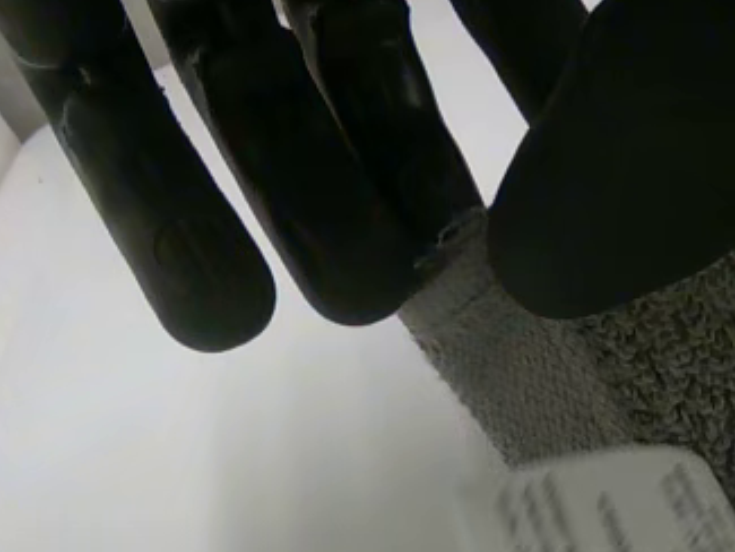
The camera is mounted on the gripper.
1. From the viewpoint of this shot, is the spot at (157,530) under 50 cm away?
yes
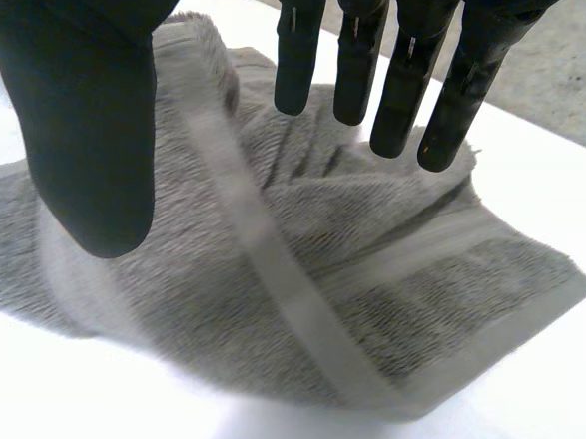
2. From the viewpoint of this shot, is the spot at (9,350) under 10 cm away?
no
